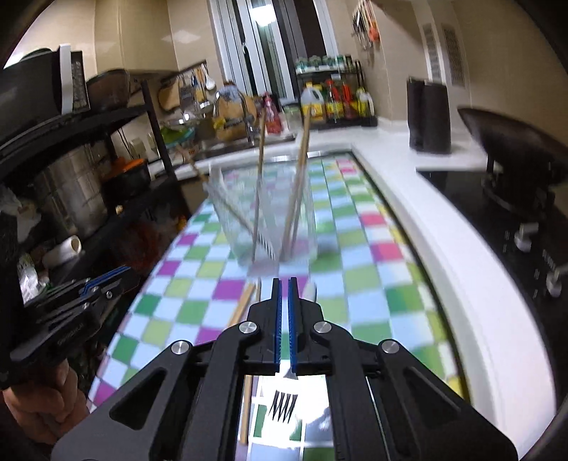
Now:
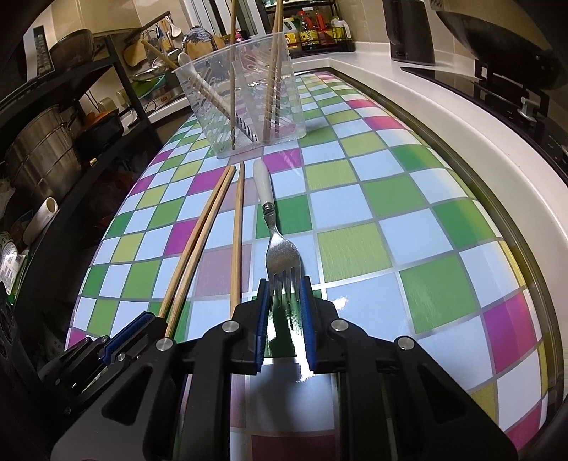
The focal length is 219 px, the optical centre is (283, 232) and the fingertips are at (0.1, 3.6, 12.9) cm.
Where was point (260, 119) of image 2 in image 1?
[277, 232]
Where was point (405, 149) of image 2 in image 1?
[396, 292]
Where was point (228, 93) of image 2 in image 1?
[252, 208]
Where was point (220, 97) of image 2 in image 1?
[246, 216]
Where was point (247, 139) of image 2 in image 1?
[265, 253]
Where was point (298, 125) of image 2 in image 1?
[311, 243]
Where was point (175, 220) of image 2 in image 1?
[200, 324]
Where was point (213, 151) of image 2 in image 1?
[235, 255]
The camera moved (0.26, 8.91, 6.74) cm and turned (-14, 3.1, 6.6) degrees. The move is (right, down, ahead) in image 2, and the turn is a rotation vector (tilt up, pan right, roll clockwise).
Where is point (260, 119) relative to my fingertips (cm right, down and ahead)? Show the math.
Match in image 1: (277, 232)
Lens distortion: too large to triangulate
Estimated depth ≈ 27.0 cm
Right of the camera ≈ -3.2 cm
Down from the camera ≈ -15.5 cm
Offset = (right, down, depth) - fingertips = (-3.2, -15.5, 27.0) - (0.1, 3.6, 12.9) = (-3.3, -19.1, 14.1) cm
Between the fingers? no
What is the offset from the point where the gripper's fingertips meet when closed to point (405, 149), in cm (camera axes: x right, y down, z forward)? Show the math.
Match in image 1: (396, 292)
Lens distortion: too large to triangulate
Estimated depth ≈ 20.9 cm
Right of the camera ≈ 13.9 cm
Down from the camera ≈ -9.5 cm
Offset = (right, down, depth) - fingertips = (13.9, -9.5, 20.9) - (0.1, 3.6, 12.9) = (13.8, -13.1, 8.0) cm
Between the fingers? no
